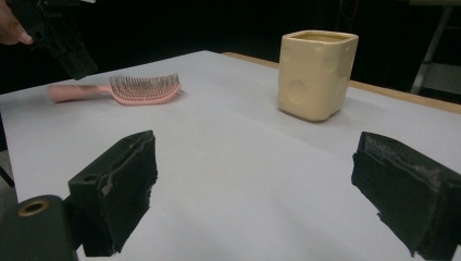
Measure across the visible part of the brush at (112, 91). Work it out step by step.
True size ≈ 22.8 cm
Edges: (48, 93), (179, 89)
Apparent size = √((179 − 48)² + (93 − 89)²) = 131 px
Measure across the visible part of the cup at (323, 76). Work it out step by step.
True size ≈ 9.5 cm
Edges: (280, 71), (349, 79)
Apparent size = √((349 − 280)² + (79 − 71)²) = 69 px
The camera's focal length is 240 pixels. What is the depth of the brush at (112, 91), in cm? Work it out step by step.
Distance = focal length × true size / apparent size = 240 × 22.8 / 131 = 41.8 cm
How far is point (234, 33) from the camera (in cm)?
161.1
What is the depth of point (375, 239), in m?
0.178
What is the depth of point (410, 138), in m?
0.293
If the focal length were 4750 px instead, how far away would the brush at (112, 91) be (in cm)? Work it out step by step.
Distance = focal length × true size / apparent size = 4750 × 22.8 / 131 = 826.7 cm
